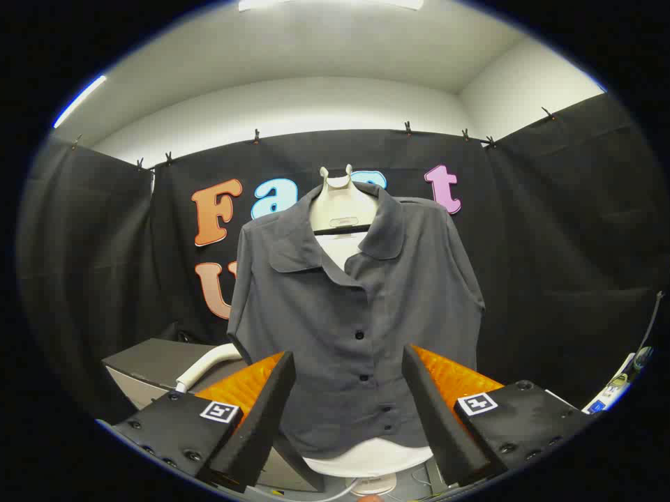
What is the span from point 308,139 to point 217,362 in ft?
3.85

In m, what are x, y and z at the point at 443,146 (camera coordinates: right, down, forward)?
(0.634, -0.722, 1.080)

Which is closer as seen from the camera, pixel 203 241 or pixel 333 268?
pixel 333 268

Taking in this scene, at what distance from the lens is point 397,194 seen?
1.06m

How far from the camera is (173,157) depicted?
3.213 feet

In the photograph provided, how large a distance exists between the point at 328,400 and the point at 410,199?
0.47 m

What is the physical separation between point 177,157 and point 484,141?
1920 mm

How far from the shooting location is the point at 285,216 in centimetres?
39.6

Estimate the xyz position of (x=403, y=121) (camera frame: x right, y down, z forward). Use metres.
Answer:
(0.417, -0.946, 1.147)

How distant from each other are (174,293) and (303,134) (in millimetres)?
1218

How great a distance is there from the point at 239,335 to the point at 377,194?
0.38 meters

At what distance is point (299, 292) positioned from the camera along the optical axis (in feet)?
1.21

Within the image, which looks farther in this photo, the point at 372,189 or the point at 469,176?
the point at 469,176

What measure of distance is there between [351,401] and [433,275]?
1.027 ft

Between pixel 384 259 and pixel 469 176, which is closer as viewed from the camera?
pixel 384 259

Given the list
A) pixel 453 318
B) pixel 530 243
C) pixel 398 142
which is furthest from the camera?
pixel 398 142

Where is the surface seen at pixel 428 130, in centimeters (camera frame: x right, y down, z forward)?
(59.3, -90.1, 115.8)

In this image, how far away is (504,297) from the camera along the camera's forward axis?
974 mm

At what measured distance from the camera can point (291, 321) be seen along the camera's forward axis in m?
0.36

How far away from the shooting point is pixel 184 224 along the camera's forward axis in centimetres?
97.5

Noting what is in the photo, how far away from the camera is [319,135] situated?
1.05 meters

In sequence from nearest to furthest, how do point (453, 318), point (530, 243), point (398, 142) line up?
point (453, 318) < point (530, 243) < point (398, 142)

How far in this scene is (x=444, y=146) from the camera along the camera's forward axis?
1.08 meters
